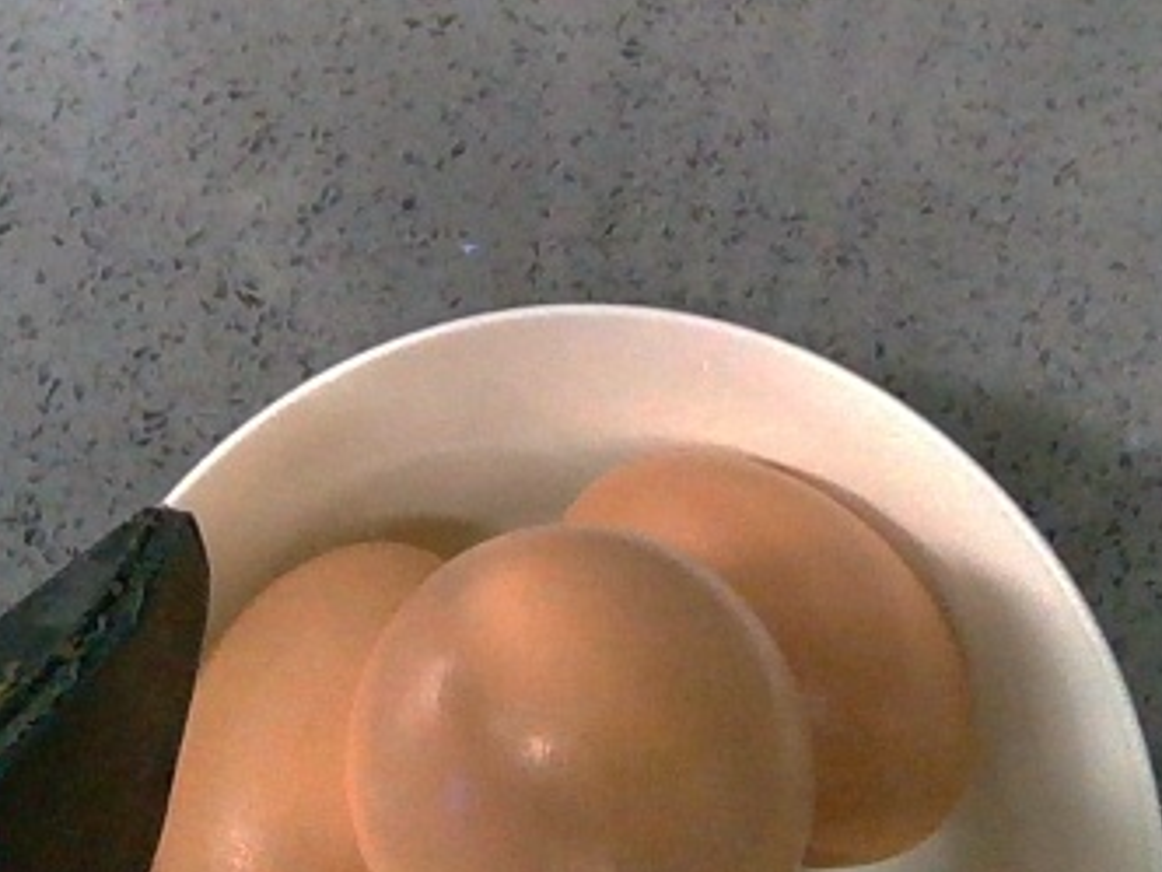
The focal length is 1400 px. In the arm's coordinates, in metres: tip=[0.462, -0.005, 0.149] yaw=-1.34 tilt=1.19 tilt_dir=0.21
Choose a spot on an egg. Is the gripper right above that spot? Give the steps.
Egg: at (582, 747)
Going straight down, the gripper lands at: (716, 658)
Offset right in the image ≈ -0.011 m
Offset up in the image ≈ -0.008 m
Image right, in the arm's axes = (cos(yaw), sin(yaw)) = (cos(-1.34), sin(-1.34)) = (0.229, -0.973)
Image up, in the arm's axes = (-sin(yaw), cos(yaw)) = (0.973, 0.229)
Move = offset right × image right + offset up × image up = -0.011 × (0.229, -0.973) + (-0.008) × (0.973, 0.229) = (-0.010, 0.009) m
New position = tip + move = (0.462, -0.005) + (-0.010, 0.009) = (0.452, 0.004) m
Length of the move = √((-0.010)² + 0.009²) = 0.013 m
Lined up (within 0.02 m)? 0.013 < 0.02, so yes
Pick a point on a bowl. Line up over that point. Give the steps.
Bowl: at (505, 411)
Going straight down, the gripper lands at: (716, 658)
Offset right in the image ≈ -0.022 m
Offset up in the image ≈ 0.047 m
Image right, in the arm's axes = (cos(yaw), sin(yaw)) = (cos(-1.34), sin(-1.34)) = (0.229, -0.973)
Image up, in the arm's axes = (-sin(yaw), cos(yaw)) = (0.973, 0.229)
Move = offset right × image right + offset up × image up = -0.022 × (0.229, -0.973) + 0.047 × (0.973, 0.229) = (0.041, 0.032) m
New position = tip + move = (0.462, -0.005) + (0.041, 0.032) = (0.503, 0.027) m
Length of the move = √(0.041² + 0.032²) = 0.052 m
Lined up already (within 0.02 m)? 0.052 ≥ 0.02, so no
